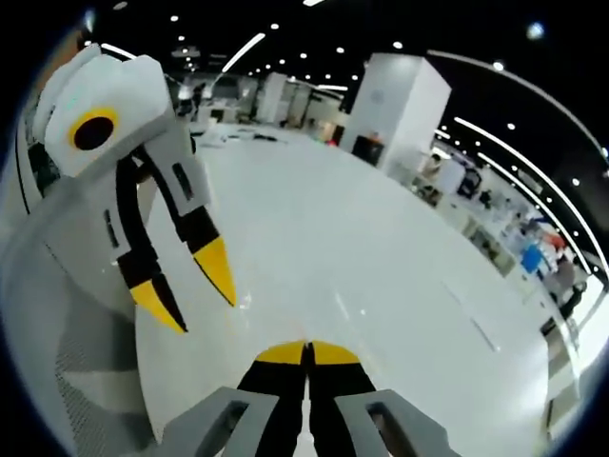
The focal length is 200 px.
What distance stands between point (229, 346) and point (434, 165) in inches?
94.28

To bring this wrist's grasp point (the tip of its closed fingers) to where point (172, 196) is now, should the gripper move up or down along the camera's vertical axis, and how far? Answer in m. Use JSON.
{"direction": "up", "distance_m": 0.082}

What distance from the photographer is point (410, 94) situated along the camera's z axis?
59.04 inches

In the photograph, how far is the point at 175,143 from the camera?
0.089 metres

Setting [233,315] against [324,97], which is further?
[324,97]

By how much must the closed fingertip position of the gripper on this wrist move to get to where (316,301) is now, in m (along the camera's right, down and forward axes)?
(0.003, 0.026, 0.143)

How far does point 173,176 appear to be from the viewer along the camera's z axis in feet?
0.311

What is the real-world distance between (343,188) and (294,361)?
0.653 metres

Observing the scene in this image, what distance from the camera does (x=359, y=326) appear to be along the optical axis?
0.835ft

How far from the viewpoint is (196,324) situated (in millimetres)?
190

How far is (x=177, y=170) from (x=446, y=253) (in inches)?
27.69

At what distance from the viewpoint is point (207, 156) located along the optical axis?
0.582 metres

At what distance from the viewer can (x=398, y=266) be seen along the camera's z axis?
1.306 ft

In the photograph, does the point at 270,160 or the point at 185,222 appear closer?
the point at 185,222

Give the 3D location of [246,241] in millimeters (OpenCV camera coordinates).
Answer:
(-97, -2, 324)

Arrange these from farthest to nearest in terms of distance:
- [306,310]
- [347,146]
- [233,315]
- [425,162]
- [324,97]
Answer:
1. [324,97]
2. [347,146]
3. [425,162]
4. [306,310]
5. [233,315]

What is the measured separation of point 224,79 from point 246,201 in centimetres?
422.3

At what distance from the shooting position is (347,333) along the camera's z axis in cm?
24.0

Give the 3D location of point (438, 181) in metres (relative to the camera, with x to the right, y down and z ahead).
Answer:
(1.379, -0.637, 1.698)

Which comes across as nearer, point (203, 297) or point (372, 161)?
point (203, 297)

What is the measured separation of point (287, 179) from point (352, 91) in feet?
9.369

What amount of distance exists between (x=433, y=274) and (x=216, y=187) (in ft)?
1.851

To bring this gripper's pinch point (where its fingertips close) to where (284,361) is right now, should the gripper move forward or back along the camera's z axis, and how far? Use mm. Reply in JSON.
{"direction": "back", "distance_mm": 48}

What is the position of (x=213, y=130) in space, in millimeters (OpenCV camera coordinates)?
(-521, -632, 926)

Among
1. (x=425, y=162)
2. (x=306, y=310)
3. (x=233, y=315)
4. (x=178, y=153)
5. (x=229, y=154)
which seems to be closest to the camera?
(x=178, y=153)

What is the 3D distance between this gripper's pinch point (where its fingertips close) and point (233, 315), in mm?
134

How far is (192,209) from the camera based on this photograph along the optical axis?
0.106 metres
